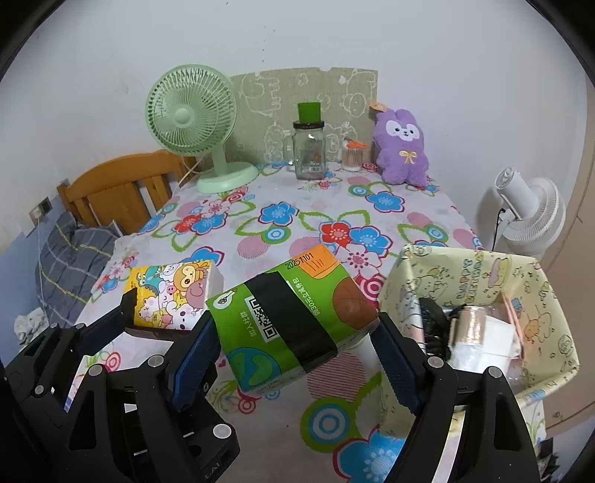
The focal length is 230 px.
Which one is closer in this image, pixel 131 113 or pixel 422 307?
pixel 422 307

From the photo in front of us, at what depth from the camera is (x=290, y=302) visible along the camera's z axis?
10.6 centimetres

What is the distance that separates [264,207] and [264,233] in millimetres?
89

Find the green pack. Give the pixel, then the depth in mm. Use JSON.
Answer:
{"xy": [290, 320], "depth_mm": 101}

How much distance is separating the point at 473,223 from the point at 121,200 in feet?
4.68

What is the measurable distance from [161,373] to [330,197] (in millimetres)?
446

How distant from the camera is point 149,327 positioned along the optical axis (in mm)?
117

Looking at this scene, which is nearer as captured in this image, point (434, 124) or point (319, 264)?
point (319, 264)

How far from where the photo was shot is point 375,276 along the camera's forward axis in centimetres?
29.6

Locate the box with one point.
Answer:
[534,310]

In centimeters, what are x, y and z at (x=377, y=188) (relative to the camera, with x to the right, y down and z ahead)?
(18.5, -14.9, 48.1)

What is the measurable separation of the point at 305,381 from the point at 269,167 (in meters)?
0.57

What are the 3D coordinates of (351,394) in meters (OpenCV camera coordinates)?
(0.054, 0.134, 0.186)

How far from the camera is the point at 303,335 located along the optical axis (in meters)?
0.10

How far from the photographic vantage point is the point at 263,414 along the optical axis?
177 millimetres

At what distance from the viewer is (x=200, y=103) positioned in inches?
13.68

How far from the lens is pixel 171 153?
1.976 ft

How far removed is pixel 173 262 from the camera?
1.141 feet
